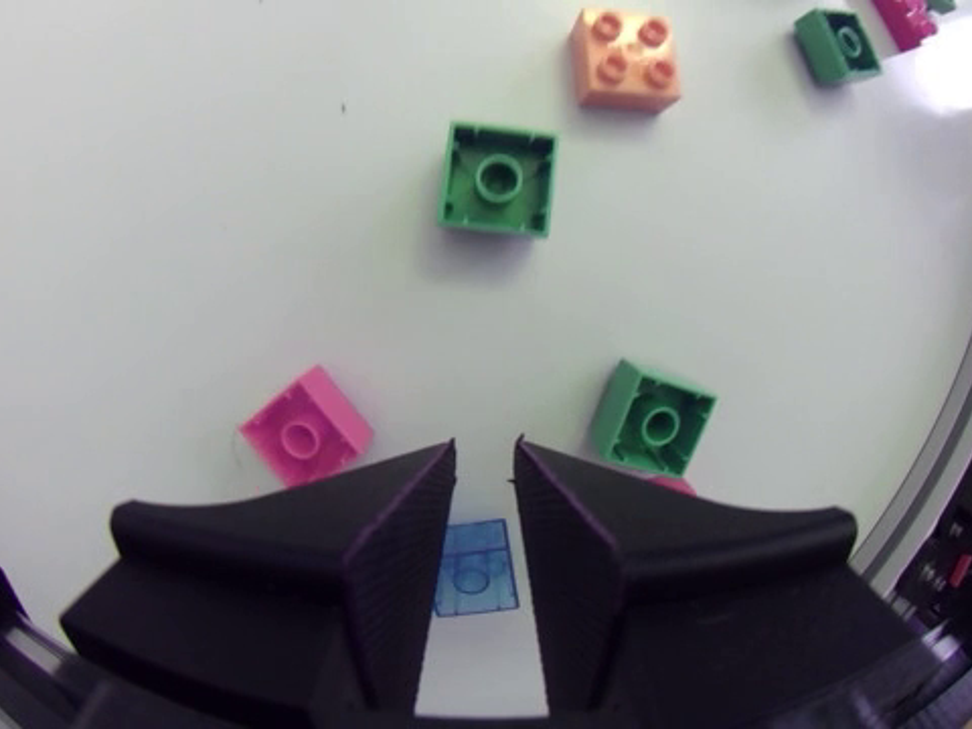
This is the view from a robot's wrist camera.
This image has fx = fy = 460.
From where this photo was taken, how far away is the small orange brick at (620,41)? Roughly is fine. 115 millimetres
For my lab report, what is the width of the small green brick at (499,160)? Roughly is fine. 30 millimetres
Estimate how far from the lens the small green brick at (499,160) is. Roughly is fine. 116 millimetres
